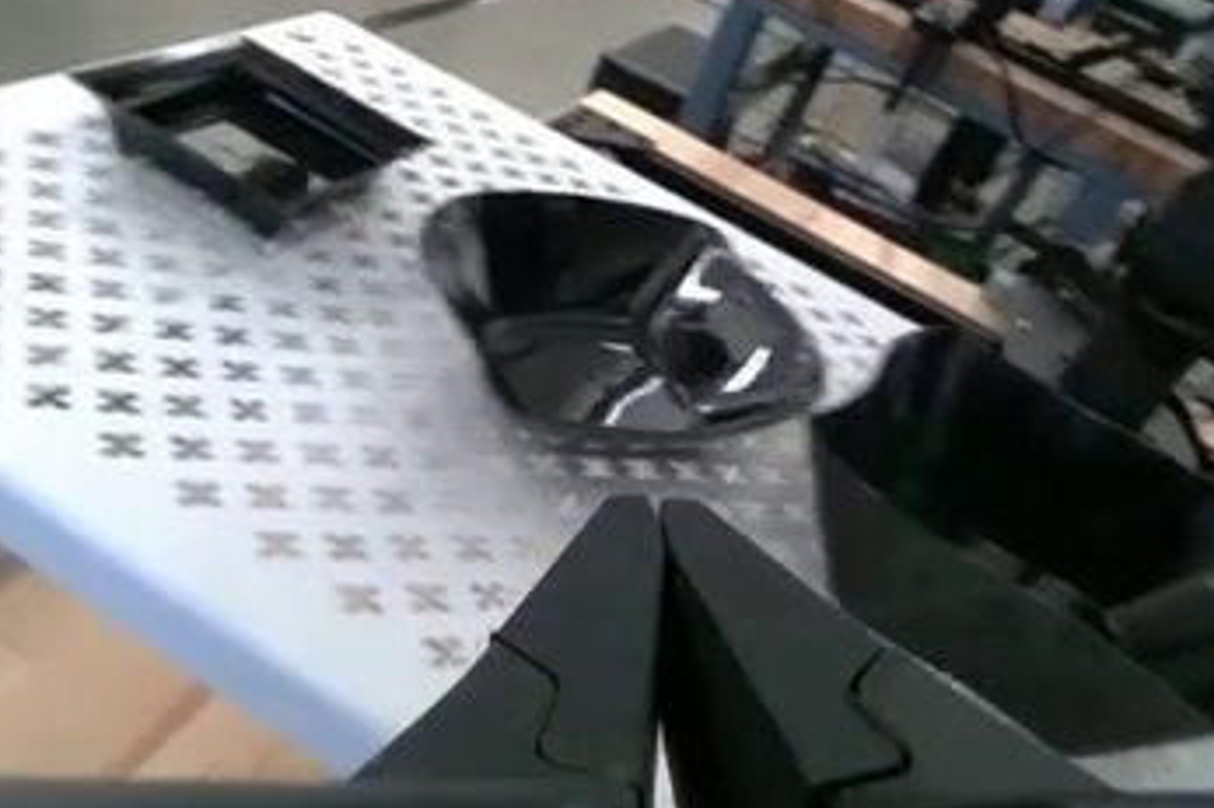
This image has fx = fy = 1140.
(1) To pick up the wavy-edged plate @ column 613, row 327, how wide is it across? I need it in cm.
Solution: 7.7
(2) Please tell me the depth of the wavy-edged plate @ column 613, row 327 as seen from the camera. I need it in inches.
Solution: 9.9
